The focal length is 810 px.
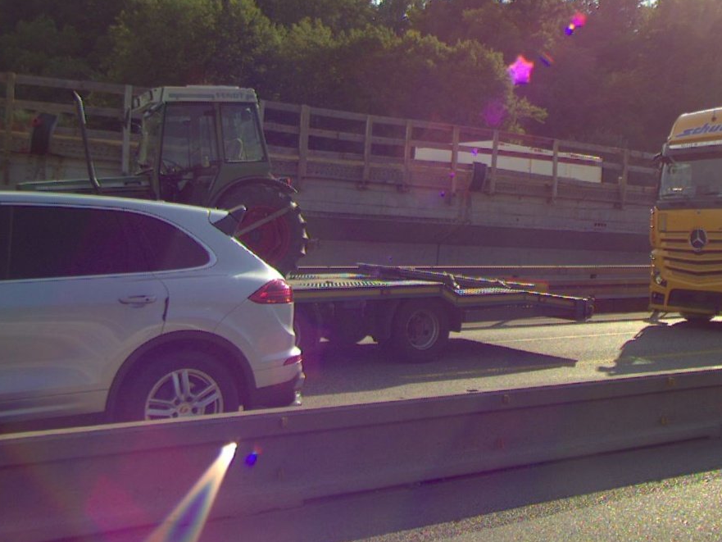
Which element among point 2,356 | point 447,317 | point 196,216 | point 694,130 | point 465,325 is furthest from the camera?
point 694,130

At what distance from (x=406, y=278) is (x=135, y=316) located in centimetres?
467

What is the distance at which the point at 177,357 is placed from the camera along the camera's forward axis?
517cm

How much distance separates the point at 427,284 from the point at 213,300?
4.54 m

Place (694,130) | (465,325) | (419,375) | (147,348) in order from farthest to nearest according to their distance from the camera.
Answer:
(694,130)
(465,325)
(419,375)
(147,348)

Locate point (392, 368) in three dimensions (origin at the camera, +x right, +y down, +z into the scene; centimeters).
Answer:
(34, 99, 859)

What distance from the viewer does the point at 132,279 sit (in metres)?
5.00

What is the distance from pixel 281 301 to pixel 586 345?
5.96 m

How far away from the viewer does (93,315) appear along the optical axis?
195 inches

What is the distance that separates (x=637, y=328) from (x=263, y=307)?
8.74 metres

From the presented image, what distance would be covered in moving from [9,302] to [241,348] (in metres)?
1.43

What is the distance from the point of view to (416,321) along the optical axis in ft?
31.4

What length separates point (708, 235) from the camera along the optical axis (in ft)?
43.3

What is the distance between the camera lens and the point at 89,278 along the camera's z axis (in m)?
4.97

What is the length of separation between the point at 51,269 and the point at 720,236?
11.3 meters

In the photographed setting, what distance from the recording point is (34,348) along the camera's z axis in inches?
187

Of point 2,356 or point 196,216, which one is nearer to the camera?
point 2,356

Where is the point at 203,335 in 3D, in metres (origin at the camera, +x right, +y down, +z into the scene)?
(-1.06, 0.42, 5.57)

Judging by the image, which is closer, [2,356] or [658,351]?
[2,356]

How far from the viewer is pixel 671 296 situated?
46.0 ft

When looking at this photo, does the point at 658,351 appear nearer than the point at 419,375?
No

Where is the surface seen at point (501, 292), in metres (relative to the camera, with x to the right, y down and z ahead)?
(1.77, 0.25, 10.07)

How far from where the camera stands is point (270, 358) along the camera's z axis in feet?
18.7
